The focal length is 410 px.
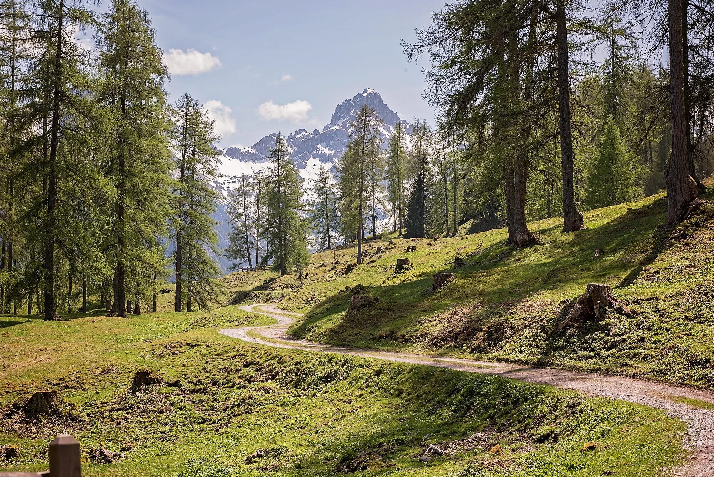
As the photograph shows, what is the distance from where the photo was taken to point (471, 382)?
12.1 meters

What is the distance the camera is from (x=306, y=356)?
1919cm

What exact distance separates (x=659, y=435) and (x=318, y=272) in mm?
49032

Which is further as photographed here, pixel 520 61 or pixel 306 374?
pixel 520 61

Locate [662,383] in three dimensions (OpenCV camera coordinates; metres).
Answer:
(7.44, 3.53, 9.87)

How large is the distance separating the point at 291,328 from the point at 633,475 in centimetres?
2433

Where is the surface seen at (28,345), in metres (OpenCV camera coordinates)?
(-16.90, 5.48, 20.81)

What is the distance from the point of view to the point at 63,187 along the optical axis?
2514 cm

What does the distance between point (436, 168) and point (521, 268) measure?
154ft

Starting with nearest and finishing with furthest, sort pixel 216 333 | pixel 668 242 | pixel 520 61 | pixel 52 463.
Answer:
pixel 52 463
pixel 668 242
pixel 520 61
pixel 216 333

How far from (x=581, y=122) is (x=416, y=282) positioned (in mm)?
14230

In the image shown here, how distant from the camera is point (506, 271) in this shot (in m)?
22.5

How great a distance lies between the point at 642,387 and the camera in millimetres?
9602

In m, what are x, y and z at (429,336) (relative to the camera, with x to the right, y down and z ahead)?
(3.37, 4.55, 18.78)

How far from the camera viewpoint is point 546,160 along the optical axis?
24906mm

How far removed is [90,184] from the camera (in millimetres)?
25188

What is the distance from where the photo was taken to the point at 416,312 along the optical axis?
22.0 m

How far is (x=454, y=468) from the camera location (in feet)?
24.9

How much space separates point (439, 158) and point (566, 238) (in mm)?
40468

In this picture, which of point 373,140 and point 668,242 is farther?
point 373,140

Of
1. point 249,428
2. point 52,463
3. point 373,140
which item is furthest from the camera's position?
point 373,140

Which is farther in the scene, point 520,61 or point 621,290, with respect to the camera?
point 520,61

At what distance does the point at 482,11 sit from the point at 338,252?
50123 millimetres
